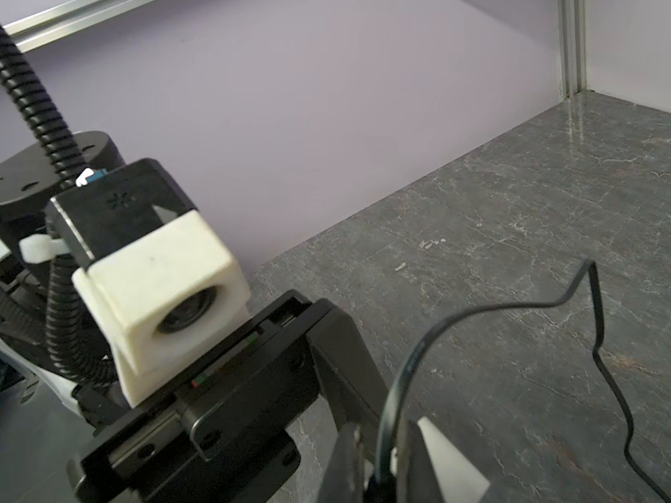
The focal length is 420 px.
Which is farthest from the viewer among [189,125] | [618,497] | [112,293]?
[189,125]

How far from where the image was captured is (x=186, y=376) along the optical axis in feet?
0.570

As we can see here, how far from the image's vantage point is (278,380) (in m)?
0.179

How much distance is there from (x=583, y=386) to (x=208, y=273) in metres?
0.368

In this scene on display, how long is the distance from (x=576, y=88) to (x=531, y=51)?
12.4cm

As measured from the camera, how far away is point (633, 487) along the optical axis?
299 mm

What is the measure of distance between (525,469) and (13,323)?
359mm

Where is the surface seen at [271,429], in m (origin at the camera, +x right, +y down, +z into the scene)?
(-0.027, 0.072, 0.194)

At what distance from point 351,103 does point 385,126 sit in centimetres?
7.1

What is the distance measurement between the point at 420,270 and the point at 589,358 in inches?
8.59

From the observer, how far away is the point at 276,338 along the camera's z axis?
0.588 feet

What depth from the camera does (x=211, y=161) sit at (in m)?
0.633

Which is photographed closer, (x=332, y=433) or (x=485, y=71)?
(x=332, y=433)

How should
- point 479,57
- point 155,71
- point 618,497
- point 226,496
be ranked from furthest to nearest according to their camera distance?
point 479,57
point 155,71
point 618,497
point 226,496

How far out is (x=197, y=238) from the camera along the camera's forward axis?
0.380 feet

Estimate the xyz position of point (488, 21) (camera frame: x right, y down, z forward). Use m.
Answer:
(0.260, -0.364, 0.650)

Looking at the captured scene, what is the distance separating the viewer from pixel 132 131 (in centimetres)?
58.4

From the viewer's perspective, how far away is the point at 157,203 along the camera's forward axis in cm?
12.1

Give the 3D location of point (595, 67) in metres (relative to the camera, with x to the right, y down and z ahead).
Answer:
(0.474, -0.314, 0.689)

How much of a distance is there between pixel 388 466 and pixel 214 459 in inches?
4.60

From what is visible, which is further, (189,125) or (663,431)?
(189,125)

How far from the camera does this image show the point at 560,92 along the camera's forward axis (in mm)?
756

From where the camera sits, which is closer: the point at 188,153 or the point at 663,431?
the point at 663,431
